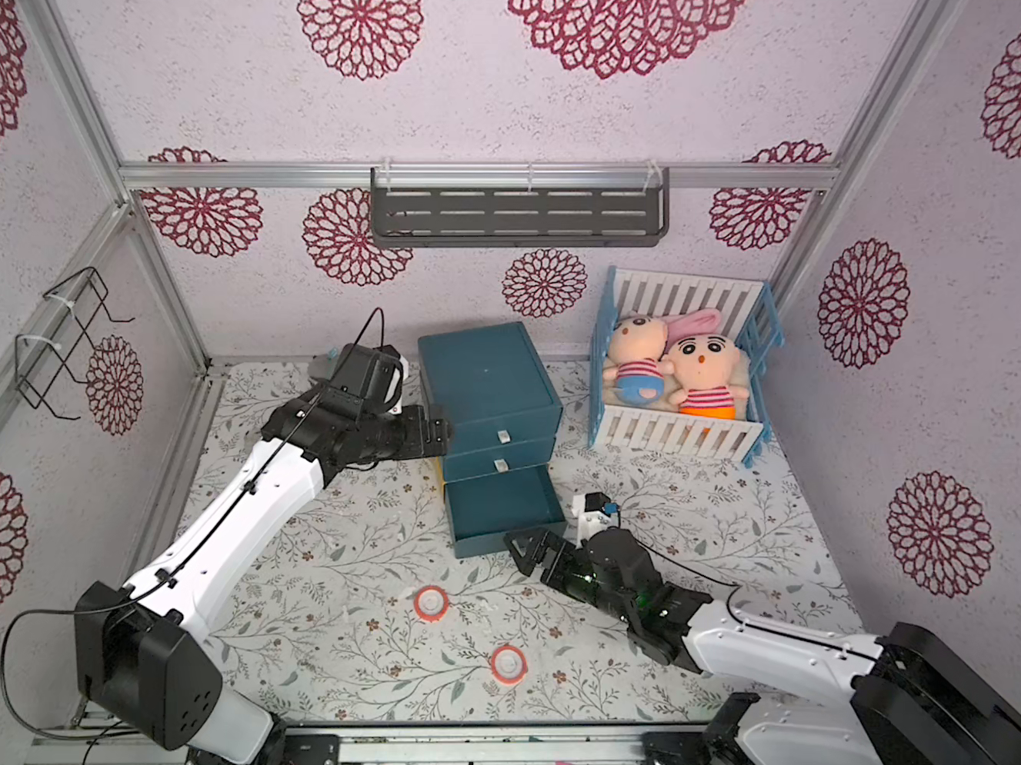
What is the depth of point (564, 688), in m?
0.822
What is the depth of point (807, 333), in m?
1.081
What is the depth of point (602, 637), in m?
0.867
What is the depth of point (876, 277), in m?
0.908
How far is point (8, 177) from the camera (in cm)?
73.1
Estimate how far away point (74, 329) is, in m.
0.820
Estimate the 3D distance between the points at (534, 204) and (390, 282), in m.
0.330
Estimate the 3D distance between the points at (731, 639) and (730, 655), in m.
0.019
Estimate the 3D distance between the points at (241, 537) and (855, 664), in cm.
51.6
